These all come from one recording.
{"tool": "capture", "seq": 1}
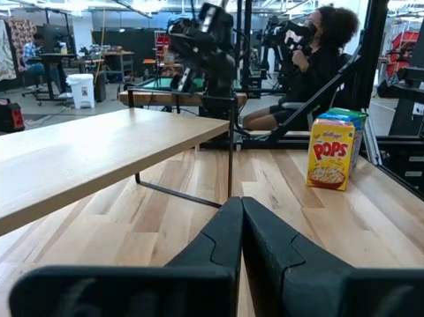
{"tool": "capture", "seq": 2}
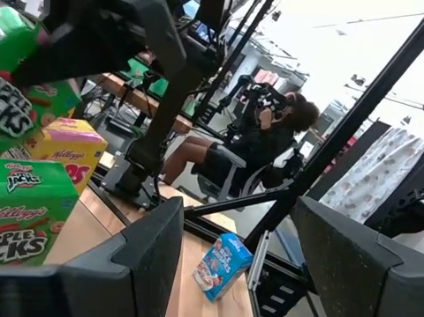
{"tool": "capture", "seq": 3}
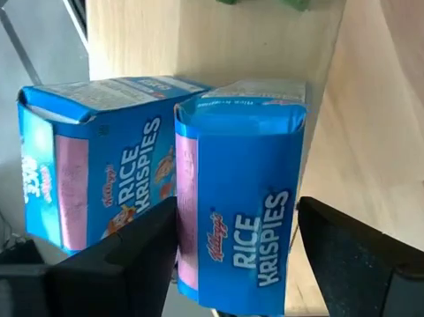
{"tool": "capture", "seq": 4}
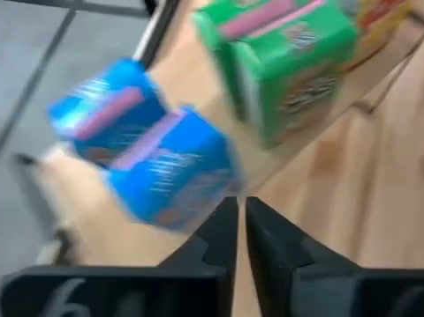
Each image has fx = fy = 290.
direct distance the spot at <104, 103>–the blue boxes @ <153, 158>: 5.7 cm
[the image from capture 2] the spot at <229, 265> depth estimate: 57.0 cm
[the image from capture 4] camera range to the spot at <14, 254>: 145.0 cm
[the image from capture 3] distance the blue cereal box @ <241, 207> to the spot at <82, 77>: 174.3 cm
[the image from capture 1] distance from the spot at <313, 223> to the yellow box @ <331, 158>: 15.3 cm
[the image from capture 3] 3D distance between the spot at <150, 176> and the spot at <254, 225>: 7.9 cm
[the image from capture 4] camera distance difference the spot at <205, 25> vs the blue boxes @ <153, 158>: 3.3 cm
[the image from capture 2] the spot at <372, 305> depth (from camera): 6.2 cm
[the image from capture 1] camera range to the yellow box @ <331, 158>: 52.6 cm
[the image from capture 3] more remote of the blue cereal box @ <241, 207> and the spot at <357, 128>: the spot at <357, 128>
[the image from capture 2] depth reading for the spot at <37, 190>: 18.5 cm
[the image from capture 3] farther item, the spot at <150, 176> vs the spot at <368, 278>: the spot at <150, 176>
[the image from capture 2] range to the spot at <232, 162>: 194.6 cm
